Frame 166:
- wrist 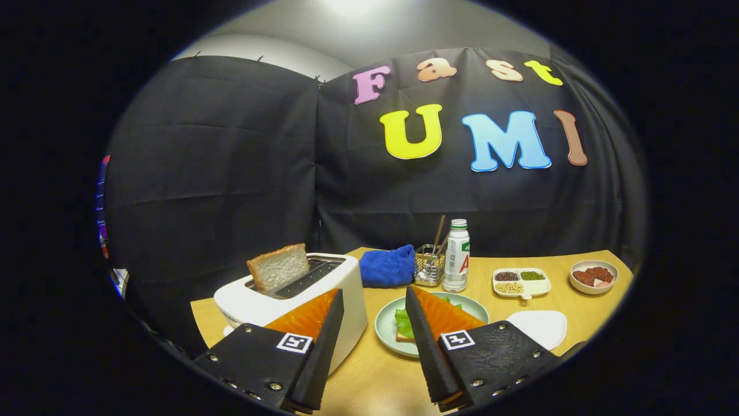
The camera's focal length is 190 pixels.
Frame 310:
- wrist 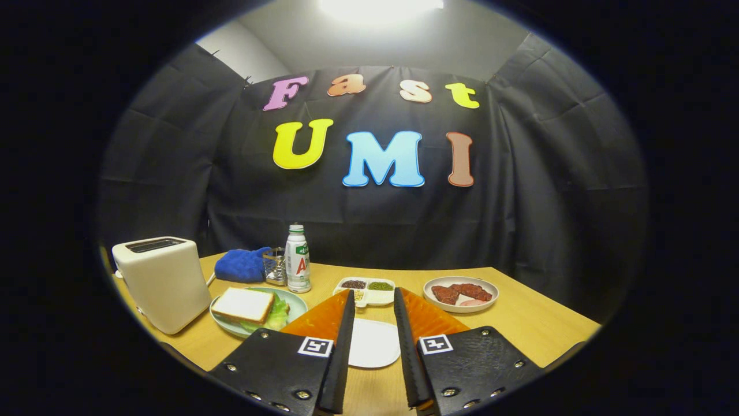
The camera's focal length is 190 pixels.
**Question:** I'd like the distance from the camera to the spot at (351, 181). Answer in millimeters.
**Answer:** 809 mm

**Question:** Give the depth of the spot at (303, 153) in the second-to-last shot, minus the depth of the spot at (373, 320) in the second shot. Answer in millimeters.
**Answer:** 702 mm

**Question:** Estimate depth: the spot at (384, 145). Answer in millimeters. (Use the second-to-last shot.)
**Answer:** 877 mm

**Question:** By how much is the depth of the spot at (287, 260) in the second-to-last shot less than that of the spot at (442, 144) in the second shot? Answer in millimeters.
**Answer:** 558 mm

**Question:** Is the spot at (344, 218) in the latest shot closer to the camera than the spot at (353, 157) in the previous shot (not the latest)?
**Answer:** yep

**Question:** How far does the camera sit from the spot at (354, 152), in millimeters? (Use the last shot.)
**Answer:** 810 mm

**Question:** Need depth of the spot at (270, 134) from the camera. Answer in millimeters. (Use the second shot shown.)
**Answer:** 829 mm

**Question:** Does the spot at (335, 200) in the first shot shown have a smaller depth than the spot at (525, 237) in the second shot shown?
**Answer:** nope

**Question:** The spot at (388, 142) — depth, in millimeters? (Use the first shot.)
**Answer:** 866 mm

